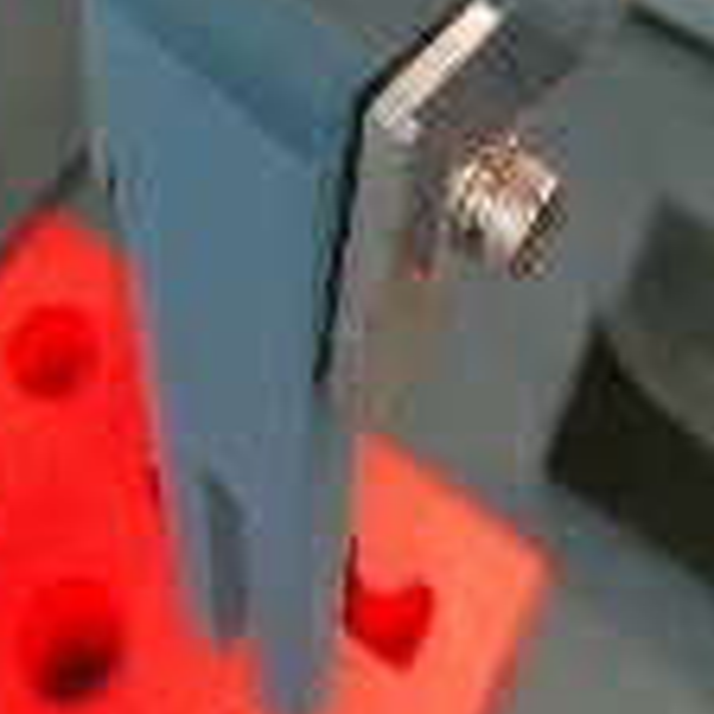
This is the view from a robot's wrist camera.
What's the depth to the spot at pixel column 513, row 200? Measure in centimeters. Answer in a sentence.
The estimated depth of the spot at pixel column 513, row 200 from the camera is 11 centimeters.
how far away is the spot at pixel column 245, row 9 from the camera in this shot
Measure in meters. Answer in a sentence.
The distance between the lens and the spot at pixel column 245, row 9 is 0.13 meters.
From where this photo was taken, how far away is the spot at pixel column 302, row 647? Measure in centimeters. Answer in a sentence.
The range from the camera to the spot at pixel column 302, row 647 is 20 centimeters.
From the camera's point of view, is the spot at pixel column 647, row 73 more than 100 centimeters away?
Nope
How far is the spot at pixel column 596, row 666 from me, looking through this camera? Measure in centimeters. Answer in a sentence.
From the lens, the spot at pixel column 596, row 666 is about 39 centimeters away.
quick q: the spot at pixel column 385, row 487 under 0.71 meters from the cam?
Yep
